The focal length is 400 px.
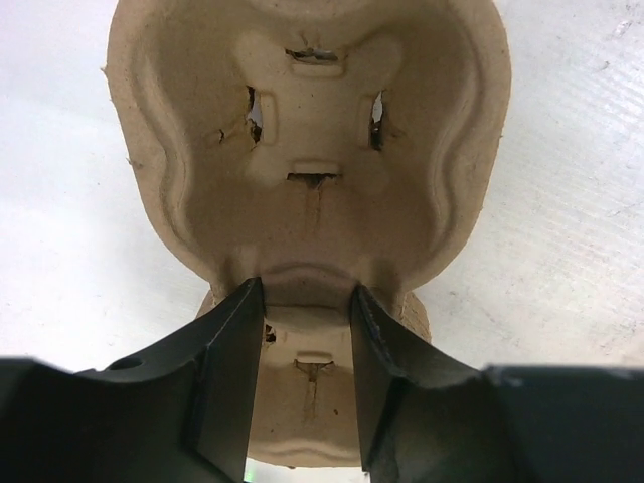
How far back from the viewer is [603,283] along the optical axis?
0.693ft

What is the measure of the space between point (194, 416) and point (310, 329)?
8.2 cm

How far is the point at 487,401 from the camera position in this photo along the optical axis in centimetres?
3.4

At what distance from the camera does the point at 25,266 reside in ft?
0.760

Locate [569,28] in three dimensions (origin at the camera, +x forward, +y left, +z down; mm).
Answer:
(148, -94, -82)

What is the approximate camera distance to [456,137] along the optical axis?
0.113 m

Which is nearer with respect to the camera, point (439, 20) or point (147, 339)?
point (439, 20)

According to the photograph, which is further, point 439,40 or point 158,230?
point 158,230

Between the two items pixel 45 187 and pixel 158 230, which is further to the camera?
pixel 45 187

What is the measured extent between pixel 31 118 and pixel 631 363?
1.176 ft

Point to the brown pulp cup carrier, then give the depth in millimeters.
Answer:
(313, 131), 150 millimeters

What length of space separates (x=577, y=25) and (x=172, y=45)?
5.72 inches

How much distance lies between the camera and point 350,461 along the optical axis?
16.3 cm

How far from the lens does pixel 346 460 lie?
0.534 ft

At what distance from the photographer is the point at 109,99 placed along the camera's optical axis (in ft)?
0.571

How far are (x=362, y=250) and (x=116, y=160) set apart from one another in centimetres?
13.1

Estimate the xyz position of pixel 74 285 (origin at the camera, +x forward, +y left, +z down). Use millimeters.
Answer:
(237, 148, 24)

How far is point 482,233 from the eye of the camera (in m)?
0.199
